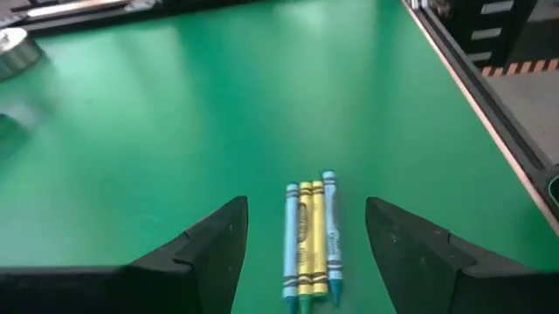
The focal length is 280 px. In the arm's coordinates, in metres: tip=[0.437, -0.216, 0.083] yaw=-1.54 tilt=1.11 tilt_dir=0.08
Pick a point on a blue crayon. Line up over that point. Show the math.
Blue crayon: at (328, 177)
Where the gripper would land: (314, 277)
Offset right in the image ≈ 0.016 m
Offset up in the image ≈ 0.070 m
Image right, in the arm's axes = (cos(yaw), sin(yaw)) = (cos(-1.54), sin(-1.54)) = (0.031, -1.000)
Image up, in the arm's axes = (-sin(yaw), cos(yaw)) = (1.000, 0.031)
Move = offset right × image right + offset up × image up = 0.016 × (0.031, -1.000) + 0.070 × (1.000, 0.031) = (0.070, -0.014) m
Goal = tip + move = (0.437, -0.216) + (0.070, -0.014) = (0.507, -0.230) m
Length of the move = √(0.070² + (-0.014)²) = 0.071 m
Lined up before moving (within 0.02 m)? 0.071 ≥ 0.02, so no
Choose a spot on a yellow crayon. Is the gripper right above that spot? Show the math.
Yellow crayon: at (319, 232)
Where the gripper would land: (314, 277)
Offset right in the image ≈ 0.006 m
Offset up in the image ≈ 0.028 m
Image right, in the arm's axes = (cos(yaw), sin(yaw)) = (cos(-1.54), sin(-1.54)) = (0.031, -1.000)
Image up, in the arm's axes = (-sin(yaw), cos(yaw)) = (1.000, 0.031)
Move = offset right × image right + offset up × image up = 0.006 × (0.031, -1.000) + 0.028 × (1.000, 0.031) = (0.028, -0.005) m
Goal = tip + move = (0.437, -0.216) + (0.028, -0.005) = (0.465, -0.221) m
Length of the move = √(0.028² + (-0.005)²) = 0.028 m
Lined up (within 0.02 m)? 0.028 ≥ 0.02, so no
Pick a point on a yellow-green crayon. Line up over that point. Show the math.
Yellow-green crayon: at (306, 193)
Where the gripper would land: (314, 277)
Offset right in the image ≈ -0.001 m
Offset up in the image ≈ 0.058 m
Image right, in the arm's axes = (cos(yaw), sin(yaw)) = (cos(-1.54), sin(-1.54)) = (0.031, -1.000)
Image up, in the arm's axes = (-sin(yaw), cos(yaw)) = (1.000, 0.031)
Move = offset right × image right + offset up × image up = -0.001 × (0.031, -1.000) + 0.058 × (1.000, 0.031) = (0.058, 0.003) m
Goal = tip + move = (0.437, -0.216) + (0.058, 0.003) = (0.495, -0.213) m
Length of the move = √(0.058² + 0.003²) = 0.058 m
Lined up before moving (within 0.02 m)? 0.058 ≥ 0.02, so no
